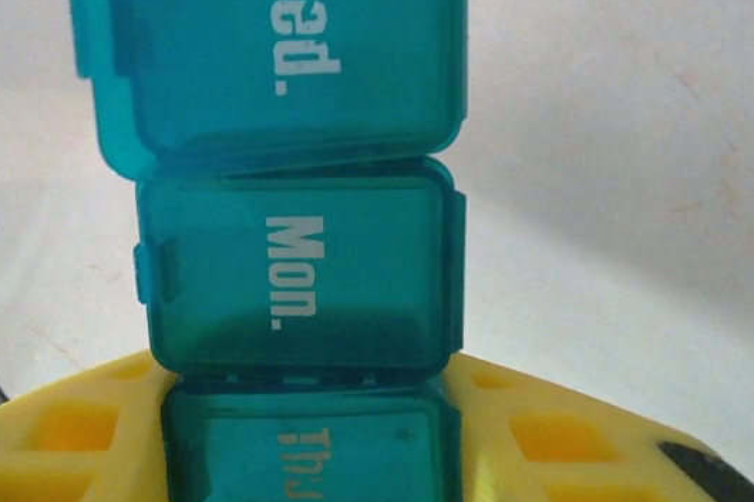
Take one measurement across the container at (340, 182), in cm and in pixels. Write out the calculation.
Real size ~ 3.7 cm
Edges: (137, 182), (451, 182)
Size in the image = 451 - 137 = 314 px
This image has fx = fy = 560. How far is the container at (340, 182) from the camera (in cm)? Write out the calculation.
Depth = focal length * real size / size in the image = 560 * 3.7 / 314 = 6.6 cm
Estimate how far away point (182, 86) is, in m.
0.065
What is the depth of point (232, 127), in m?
0.065
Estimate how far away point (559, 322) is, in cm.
13.8
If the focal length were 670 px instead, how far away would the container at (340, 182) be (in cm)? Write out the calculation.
Depth = focal length * real size / size in the image = 670 * 3.7 / 314 = 7.9 cm
